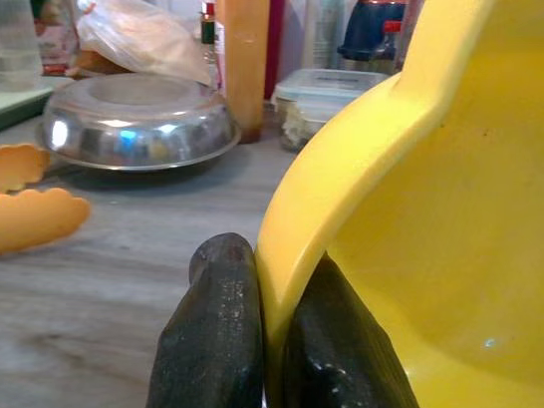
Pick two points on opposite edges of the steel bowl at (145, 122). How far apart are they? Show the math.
Real size ~ 14.6 cm
Edges: (43, 122), (234, 122)
Size in the image = 234 - 43 = 191 px
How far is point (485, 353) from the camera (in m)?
0.139
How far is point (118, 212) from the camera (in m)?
0.256
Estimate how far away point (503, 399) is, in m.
0.137
